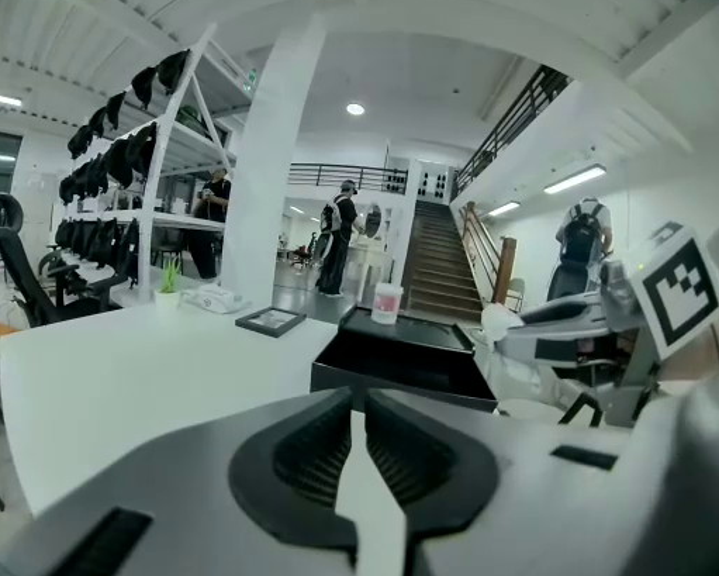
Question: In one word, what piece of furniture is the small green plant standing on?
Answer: Table

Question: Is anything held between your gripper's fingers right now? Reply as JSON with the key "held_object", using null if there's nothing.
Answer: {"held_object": null}

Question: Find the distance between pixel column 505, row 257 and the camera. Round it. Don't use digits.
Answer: Two hundred sixty-three centimetres.

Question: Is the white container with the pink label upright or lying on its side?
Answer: Standing upright

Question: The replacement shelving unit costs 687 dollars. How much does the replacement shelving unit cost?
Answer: The replacement shelving unit costs 687 dollars.

